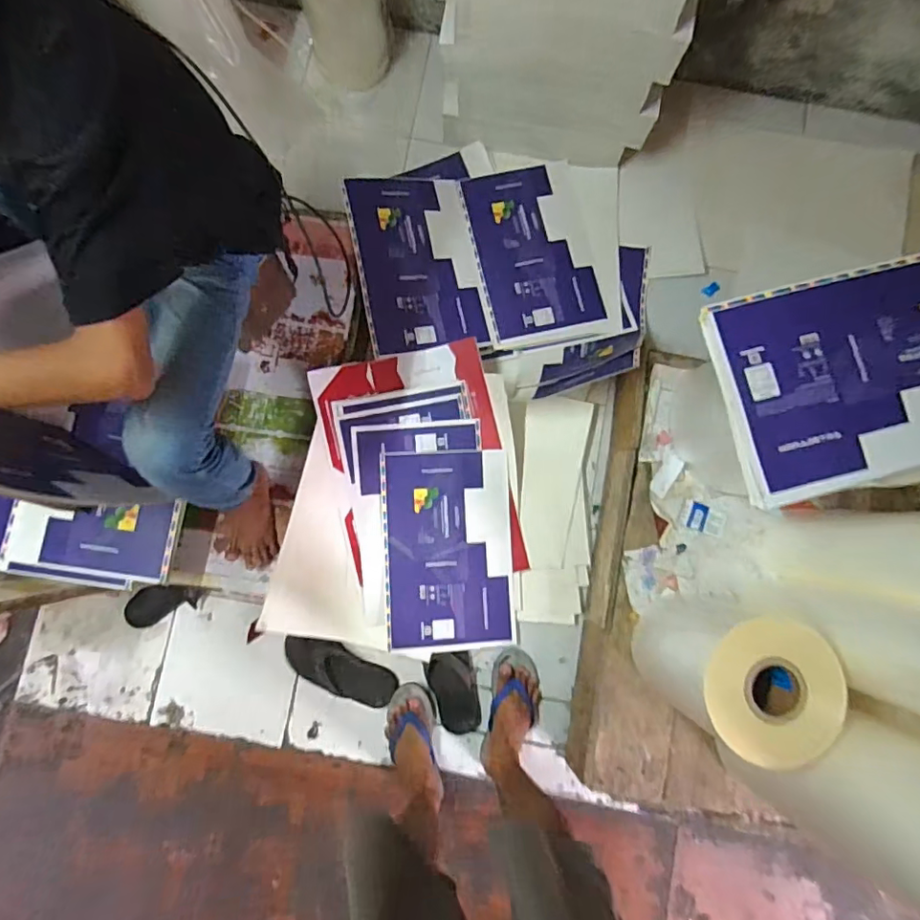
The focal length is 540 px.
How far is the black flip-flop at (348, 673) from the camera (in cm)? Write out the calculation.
Edge pixels: (284, 642), (391, 699)
True size ~ 26.6 cm
Size in pixels = sqrt((391 - 284)**2 + (699 - 642)**2) = 121 px
Depth = focal length * true size / size in pixels = 540 * 26.6 / 121 = 118.7 cm
